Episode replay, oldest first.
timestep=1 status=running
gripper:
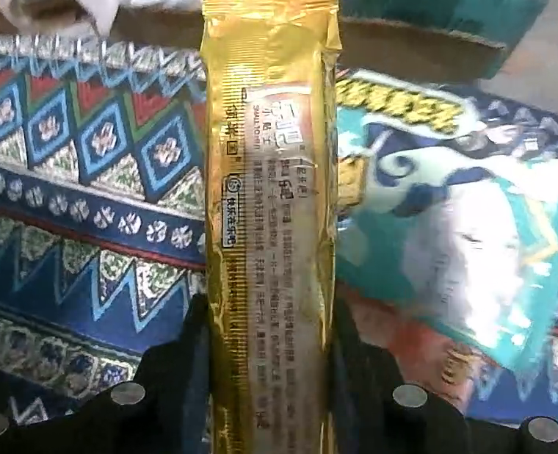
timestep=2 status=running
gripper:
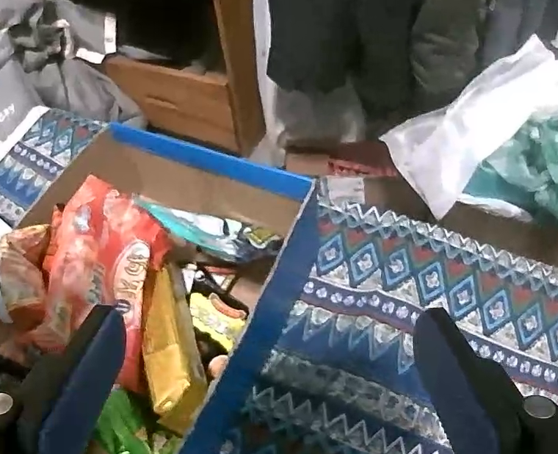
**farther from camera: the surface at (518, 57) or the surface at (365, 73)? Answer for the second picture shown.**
Given the surface at (518, 57) and the surface at (365, 73), the farther one from the lens is the surface at (365, 73).

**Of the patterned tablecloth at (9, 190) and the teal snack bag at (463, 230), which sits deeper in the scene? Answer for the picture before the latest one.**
Of the patterned tablecloth at (9, 190) and the teal snack bag at (463, 230), the camera is farther from the patterned tablecloth.

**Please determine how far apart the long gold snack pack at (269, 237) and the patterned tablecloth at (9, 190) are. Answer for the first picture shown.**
The actual distance between the long gold snack pack at (269, 237) and the patterned tablecloth at (9, 190) is close to 7.2 inches.

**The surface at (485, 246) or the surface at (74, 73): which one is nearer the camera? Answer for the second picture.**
Looking at the surface at (485, 246) and the surface at (74, 73), the camera sits closer to the surface at (485, 246).

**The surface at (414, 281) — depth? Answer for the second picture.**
The distance from the camera to the surface at (414, 281) is 15.3 inches.

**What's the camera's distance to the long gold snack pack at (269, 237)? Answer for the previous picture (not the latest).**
The long gold snack pack at (269, 237) appears at a camera distance of 4.1 inches.

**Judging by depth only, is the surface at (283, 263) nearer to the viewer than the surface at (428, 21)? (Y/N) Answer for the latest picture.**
Y

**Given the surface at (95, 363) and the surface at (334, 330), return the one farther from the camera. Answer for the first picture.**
Of the two, the surface at (95, 363) and the surface at (334, 330), the farther is the surface at (95, 363).

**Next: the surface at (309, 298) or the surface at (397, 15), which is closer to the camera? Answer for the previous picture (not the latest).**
The nearer to the camera, of the surface at (309, 298) and the surface at (397, 15), is the surface at (309, 298).

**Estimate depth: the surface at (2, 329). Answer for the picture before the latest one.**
From the lens, the surface at (2, 329) is about 7.7 inches away.

